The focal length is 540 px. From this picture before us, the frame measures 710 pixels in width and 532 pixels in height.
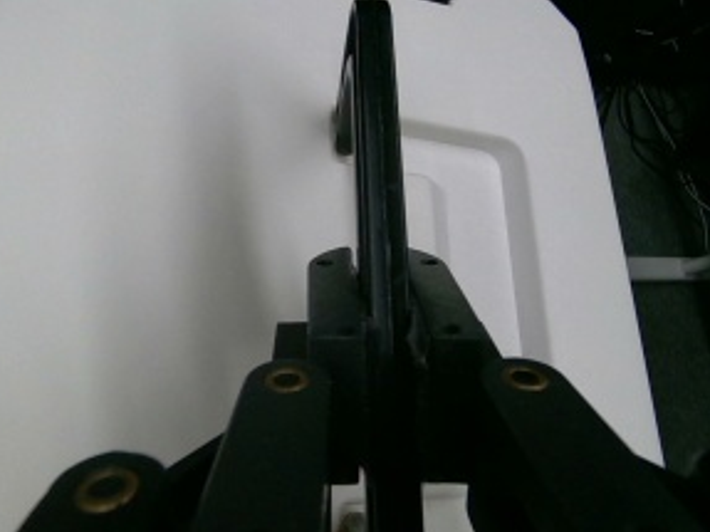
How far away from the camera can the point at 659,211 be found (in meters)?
1.61

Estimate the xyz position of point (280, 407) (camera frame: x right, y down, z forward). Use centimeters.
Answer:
(-0.9, 1.8, 6.7)

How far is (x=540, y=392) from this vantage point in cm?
7.1

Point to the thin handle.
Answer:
(372,144)

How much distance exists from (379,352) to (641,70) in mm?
1869

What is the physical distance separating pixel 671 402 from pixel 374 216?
1.60m

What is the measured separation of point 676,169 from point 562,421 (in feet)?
6.24

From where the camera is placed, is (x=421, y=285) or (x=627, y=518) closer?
(x=627, y=518)

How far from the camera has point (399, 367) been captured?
88mm

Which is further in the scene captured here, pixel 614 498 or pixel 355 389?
pixel 355 389

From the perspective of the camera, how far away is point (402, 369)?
0.09 meters

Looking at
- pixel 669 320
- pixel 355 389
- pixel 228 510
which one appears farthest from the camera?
pixel 669 320

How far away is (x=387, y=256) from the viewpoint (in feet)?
0.31

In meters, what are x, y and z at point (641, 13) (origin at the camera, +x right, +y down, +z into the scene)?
(0.724, -0.640, 1.380)

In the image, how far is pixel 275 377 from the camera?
0.07 m

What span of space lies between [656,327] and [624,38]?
775mm

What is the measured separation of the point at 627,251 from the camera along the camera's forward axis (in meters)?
1.50

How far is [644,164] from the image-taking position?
163.5 cm
